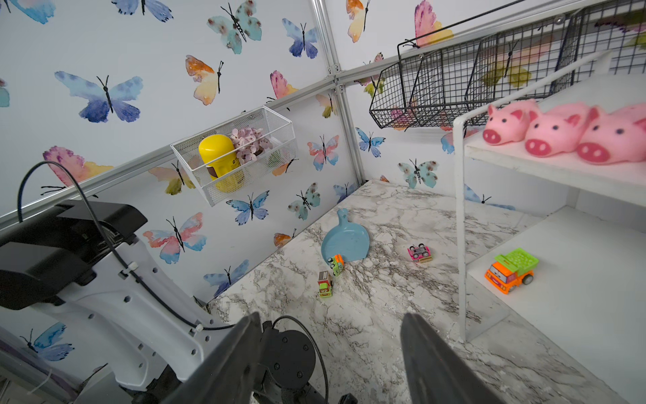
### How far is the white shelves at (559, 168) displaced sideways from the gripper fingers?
Approximately 16.6 centimeters to the right.

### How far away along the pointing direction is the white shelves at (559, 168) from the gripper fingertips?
9.2 centimeters ahead.

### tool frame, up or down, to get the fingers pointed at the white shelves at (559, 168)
The gripper should go up.

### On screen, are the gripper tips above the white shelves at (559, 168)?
No.

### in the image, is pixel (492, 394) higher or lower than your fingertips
Pixel (492, 394) is lower in the image.

